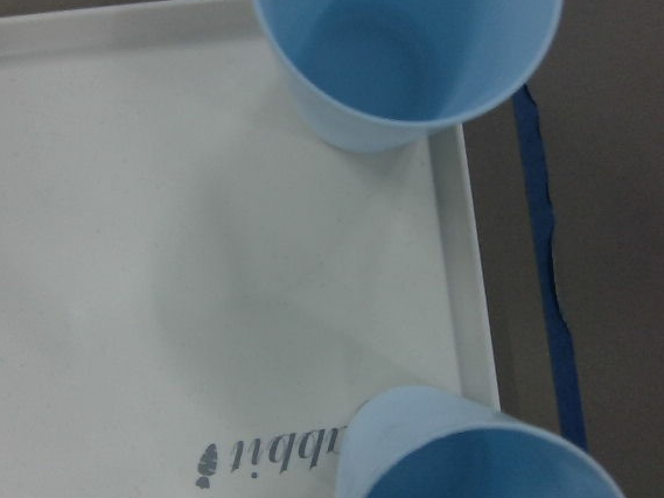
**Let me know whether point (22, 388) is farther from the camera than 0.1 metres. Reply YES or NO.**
YES.

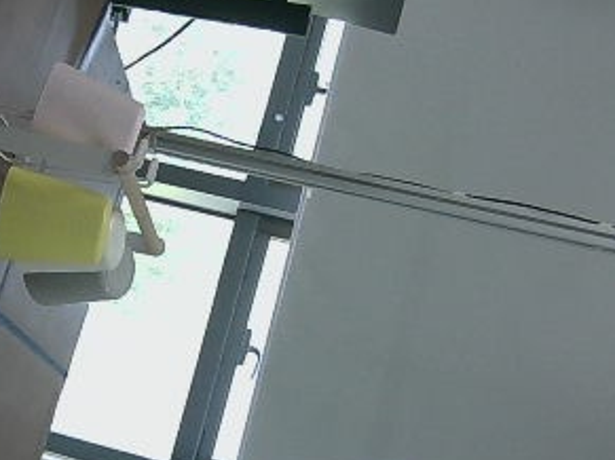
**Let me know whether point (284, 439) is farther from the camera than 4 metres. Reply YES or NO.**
NO.

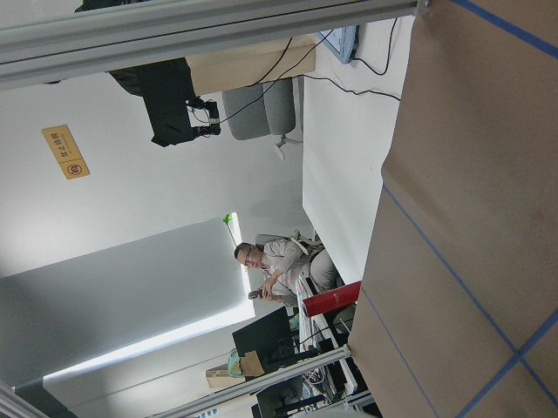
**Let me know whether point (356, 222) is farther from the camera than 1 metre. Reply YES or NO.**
YES.

